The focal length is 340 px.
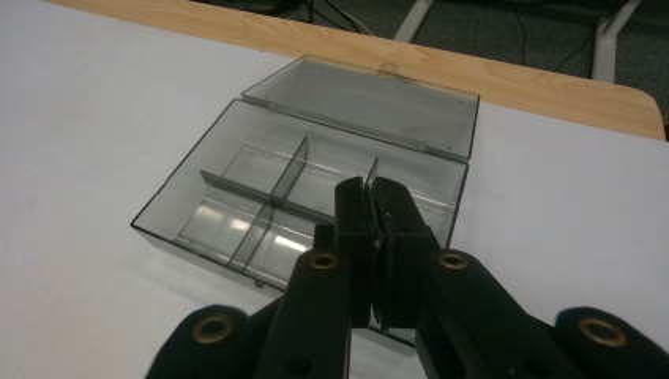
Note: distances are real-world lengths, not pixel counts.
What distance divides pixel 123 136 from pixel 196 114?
0.067 metres

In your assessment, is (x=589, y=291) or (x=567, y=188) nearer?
(x=589, y=291)

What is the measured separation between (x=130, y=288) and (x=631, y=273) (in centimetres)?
33.6

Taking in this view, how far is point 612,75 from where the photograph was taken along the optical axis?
120.6 cm

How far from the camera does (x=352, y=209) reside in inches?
3.54

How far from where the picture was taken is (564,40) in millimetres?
1349

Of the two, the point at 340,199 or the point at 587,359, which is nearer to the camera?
the point at 587,359

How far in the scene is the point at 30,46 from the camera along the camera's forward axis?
0.393 m

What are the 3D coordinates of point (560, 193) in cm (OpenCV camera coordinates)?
(17.5, 0.3, 26.3)

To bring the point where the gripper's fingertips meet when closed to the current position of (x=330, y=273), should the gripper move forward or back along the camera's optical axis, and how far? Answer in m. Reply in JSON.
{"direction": "back", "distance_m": 0.043}

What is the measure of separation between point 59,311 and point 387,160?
24.7 cm

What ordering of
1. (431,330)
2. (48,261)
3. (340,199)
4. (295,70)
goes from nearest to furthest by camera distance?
(431,330) < (340,199) < (48,261) < (295,70)

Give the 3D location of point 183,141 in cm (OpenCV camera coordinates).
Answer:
(-13.4, -4.3, 30.6)

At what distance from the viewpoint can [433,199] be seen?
0.257 metres

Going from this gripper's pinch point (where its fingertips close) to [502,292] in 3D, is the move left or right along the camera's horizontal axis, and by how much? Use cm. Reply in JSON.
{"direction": "right", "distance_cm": 2.3}

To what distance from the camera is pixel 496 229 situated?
0.810 feet

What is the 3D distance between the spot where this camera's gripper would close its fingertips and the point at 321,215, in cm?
13.2

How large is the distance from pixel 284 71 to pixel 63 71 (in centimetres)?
24.4

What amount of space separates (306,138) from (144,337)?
17.5 centimetres

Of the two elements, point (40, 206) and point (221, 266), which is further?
point (40, 206)

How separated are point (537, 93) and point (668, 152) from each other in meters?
0.119

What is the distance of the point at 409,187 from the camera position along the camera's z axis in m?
0.261

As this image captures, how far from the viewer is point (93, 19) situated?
423mm

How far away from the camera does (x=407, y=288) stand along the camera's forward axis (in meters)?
0.080

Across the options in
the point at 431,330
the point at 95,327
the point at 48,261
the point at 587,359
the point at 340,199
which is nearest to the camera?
the point at 587,359

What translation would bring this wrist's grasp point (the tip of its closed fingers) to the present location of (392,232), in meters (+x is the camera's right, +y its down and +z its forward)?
(0.005, 0.003, -0.034)

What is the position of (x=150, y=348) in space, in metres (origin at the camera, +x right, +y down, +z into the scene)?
(-0.113, 0.098, 0.211)
